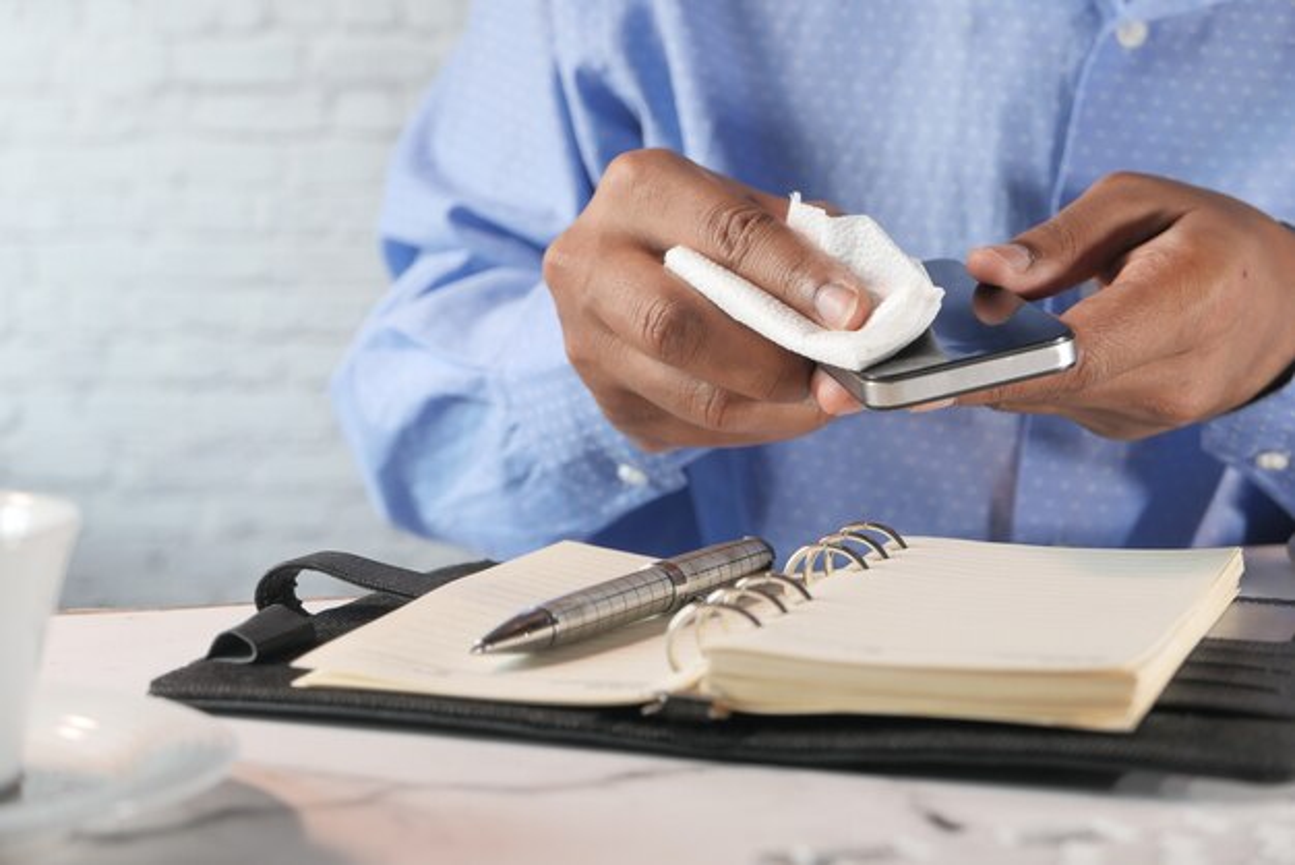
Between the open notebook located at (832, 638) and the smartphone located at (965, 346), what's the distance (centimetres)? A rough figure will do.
Roughly 11 centimetres in a straight line.
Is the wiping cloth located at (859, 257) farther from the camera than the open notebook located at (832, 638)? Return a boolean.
true
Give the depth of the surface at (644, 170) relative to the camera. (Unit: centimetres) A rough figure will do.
84 centimetres from the camera.
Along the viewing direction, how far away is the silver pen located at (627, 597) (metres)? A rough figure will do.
0.70 metres or so.
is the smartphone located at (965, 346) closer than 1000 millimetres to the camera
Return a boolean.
true
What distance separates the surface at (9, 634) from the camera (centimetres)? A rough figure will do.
57 centimetres, roughly.
